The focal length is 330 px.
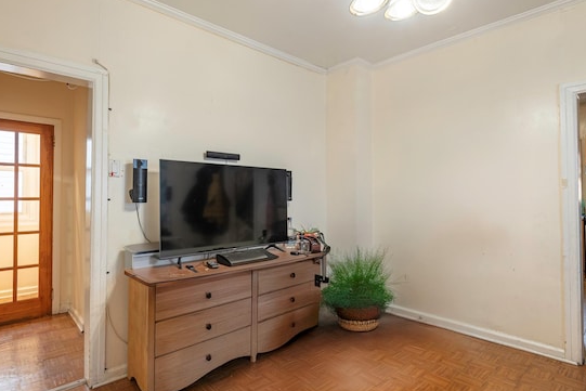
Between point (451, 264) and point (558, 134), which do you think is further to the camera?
point (451, 264)

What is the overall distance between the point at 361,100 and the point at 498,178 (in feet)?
5.31

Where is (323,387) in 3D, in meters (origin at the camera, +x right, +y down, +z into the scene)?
(0.20, 1.31, 2.25)

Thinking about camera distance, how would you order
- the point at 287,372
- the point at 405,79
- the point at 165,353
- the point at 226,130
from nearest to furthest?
the point at 165,353
the point at 287,372
the point at 226,130
the point at 405,79

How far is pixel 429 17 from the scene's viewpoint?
289cm

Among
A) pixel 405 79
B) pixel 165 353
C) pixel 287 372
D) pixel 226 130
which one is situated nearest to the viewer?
pixel 165 353

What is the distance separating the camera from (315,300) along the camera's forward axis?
3.09 m

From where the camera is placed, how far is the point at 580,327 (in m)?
2.61

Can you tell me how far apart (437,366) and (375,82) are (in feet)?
9.72

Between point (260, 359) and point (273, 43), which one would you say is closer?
point (260, 359)

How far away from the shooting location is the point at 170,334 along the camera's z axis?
205 cm

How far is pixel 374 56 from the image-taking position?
366 cm

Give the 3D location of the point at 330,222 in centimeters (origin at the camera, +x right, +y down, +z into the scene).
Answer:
(45, 32, 393)

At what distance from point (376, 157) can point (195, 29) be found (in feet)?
7.68

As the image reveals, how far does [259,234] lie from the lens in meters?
2.94

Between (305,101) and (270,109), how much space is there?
57 cm

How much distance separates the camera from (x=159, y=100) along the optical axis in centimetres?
260

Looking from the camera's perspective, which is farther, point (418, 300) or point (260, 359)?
point (418, 300)

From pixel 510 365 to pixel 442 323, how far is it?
76 cm

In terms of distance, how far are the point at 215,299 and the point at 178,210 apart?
69 centimetres

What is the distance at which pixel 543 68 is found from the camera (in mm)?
2785

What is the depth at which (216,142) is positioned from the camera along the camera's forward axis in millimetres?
2969

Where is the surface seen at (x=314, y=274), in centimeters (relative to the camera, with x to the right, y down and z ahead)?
(20, 74, 307)
